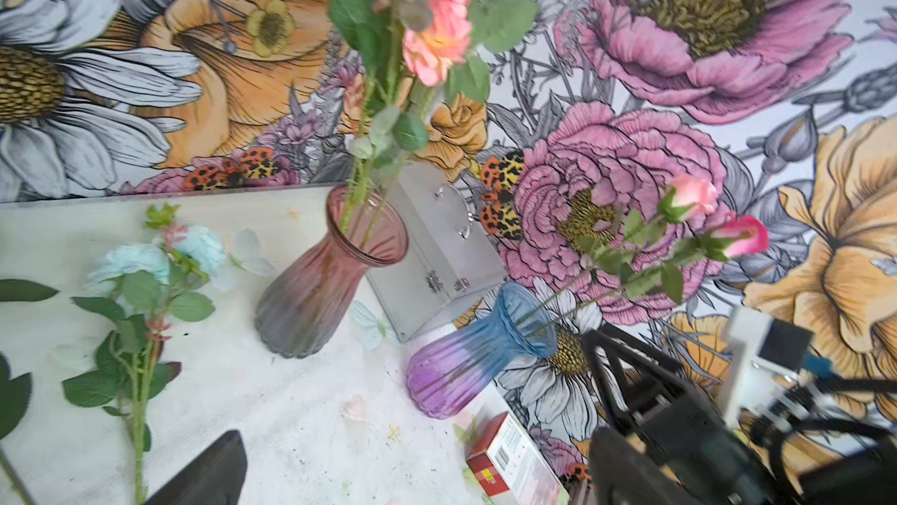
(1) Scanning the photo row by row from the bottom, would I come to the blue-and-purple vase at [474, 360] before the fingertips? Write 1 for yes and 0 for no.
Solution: 0
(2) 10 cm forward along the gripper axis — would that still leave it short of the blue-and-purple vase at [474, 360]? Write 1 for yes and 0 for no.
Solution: 1
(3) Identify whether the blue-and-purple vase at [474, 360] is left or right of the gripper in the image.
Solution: right
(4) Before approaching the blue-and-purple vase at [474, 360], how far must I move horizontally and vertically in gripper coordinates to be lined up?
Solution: right: 7.1 cm, down: 25.3 cm
